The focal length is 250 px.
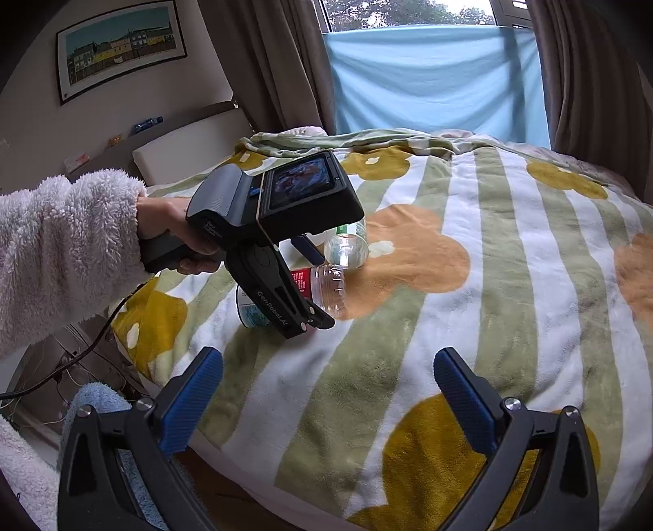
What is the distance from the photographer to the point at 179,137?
857 millimetres

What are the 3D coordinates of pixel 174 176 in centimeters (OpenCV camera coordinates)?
(-65.9, -44.1, 87.2)

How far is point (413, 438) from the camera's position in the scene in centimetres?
16.9

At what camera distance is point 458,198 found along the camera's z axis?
44.0 cm

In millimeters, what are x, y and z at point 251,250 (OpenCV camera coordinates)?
(-53, -19, 169)

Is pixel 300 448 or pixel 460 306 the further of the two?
pixel 460 306

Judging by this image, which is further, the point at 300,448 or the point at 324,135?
the point at 324,135

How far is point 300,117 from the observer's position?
1031mm

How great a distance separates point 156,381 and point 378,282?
0.337 m

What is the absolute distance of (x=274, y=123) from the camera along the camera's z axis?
114.0cm

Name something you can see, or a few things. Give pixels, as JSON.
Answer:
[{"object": "fluffy white sleeve", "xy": [61, 253]}]

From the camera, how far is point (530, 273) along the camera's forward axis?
0.257m

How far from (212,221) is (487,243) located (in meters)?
0.368

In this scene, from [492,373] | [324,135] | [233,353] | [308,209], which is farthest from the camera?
[324,135]

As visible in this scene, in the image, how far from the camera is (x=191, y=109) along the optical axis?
3.124 ft

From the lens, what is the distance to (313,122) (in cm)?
104.9

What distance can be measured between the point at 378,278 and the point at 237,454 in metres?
0.271

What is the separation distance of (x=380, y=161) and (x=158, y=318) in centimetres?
65.8
